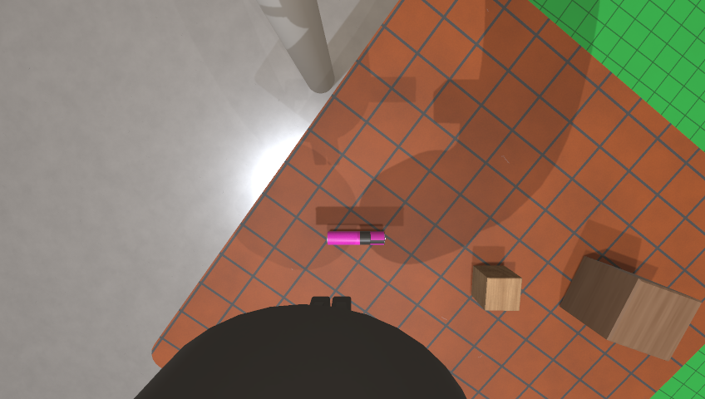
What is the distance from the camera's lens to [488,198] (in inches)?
8.66

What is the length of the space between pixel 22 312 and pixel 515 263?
156.5 centimetres

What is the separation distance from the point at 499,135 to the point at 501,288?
113 millimetres

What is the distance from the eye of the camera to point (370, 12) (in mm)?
866

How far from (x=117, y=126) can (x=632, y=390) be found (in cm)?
127.4

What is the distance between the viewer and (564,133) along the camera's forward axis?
0.213m

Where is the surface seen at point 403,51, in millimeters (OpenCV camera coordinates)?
(37, -108, 206)

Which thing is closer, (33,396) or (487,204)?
(487,204)

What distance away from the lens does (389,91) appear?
21.0cm

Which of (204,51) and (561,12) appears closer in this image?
(561,12)

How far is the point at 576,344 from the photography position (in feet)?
0.775

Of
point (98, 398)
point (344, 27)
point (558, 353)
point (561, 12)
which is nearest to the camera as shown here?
point (561, 12)

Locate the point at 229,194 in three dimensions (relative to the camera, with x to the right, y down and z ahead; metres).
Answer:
(-0.411, -0.015, 0.945)

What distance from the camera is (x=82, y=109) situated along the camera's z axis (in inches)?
35.85

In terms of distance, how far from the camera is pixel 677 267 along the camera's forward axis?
227 millimetres

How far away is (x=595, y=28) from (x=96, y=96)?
123.5 centimetres

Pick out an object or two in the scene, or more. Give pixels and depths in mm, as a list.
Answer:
- battery (356, 238): 214 mm
- cube (629, 308): 183 mm
- block (496, 288): 203 mm

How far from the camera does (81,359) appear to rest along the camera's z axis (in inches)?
40.54
